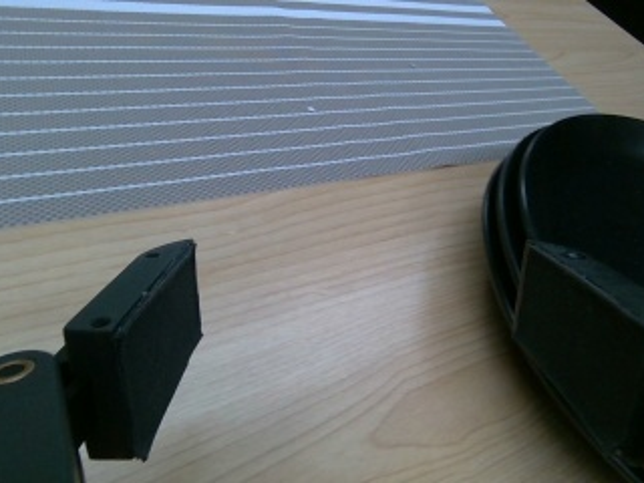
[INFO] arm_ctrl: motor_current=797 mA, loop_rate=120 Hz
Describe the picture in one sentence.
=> A black two-fingered gripper is over a light wooden surface, with a stack of black round dishes at the right and a grey striped mat behind.
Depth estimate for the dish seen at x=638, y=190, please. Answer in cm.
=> About 23.3 cm.
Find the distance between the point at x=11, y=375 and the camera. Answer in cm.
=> About 6.2 cm.
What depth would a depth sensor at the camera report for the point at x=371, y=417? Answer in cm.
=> About 15.4 cm.
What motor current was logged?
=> It was 797 mA
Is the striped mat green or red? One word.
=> Grey
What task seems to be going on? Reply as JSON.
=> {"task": "picking up or handling stacked black dishes"}
